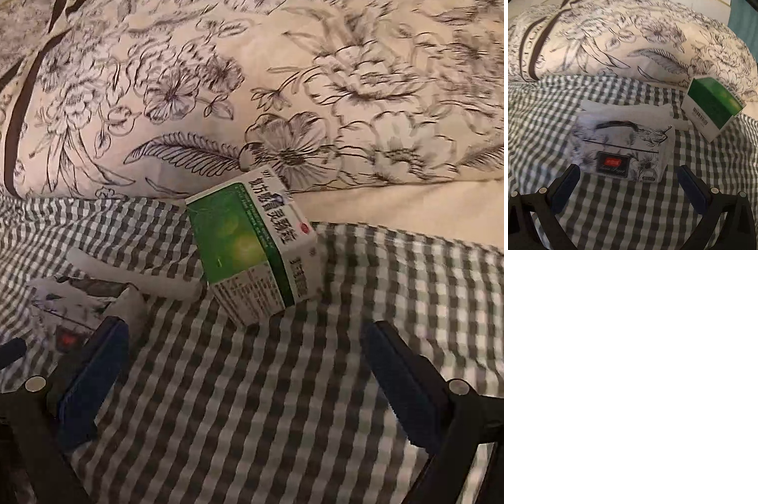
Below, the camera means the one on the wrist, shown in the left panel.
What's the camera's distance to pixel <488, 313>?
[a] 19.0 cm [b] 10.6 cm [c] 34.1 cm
[a]
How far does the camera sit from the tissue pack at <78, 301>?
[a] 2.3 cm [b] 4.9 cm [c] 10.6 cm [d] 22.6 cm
[d]
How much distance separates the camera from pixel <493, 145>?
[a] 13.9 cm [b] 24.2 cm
[b]
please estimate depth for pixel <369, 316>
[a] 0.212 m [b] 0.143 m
[a]
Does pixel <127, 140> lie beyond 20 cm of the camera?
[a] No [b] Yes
[b]
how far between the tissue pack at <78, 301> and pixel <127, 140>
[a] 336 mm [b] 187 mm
[b]
